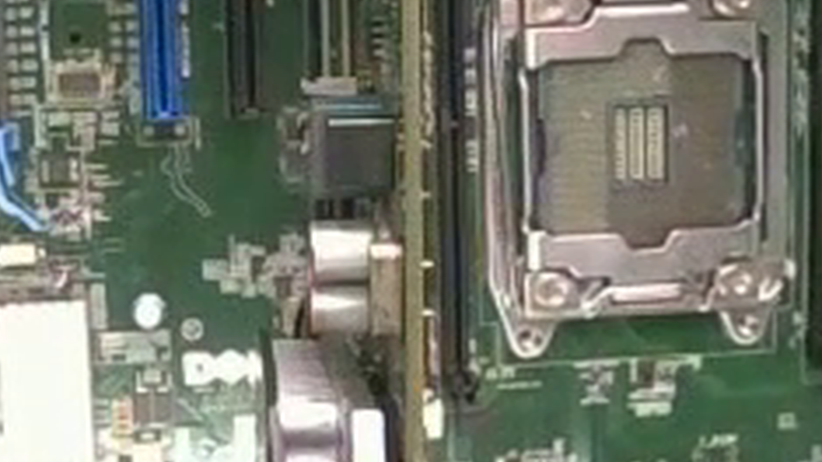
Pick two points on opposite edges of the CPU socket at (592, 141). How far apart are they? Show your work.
Physical size ≈ 7.7 cm
Edges: (485, 144), (786, 138)
Size in the image = √((786 - 485)² + (144 - 138)²) = 301 px
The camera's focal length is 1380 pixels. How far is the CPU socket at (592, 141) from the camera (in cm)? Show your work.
Depth = focal length × physical size / size in the image = 1380 × 7.7 / 301 = 35.3 cm
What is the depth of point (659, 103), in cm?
33.4
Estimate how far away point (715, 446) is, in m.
0.35
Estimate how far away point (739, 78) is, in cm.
33.6
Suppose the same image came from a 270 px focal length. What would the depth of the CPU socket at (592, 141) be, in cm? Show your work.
Depth = focal length × physical size / size in the image = 270 × 7.7 / 301 = 6.9 cm
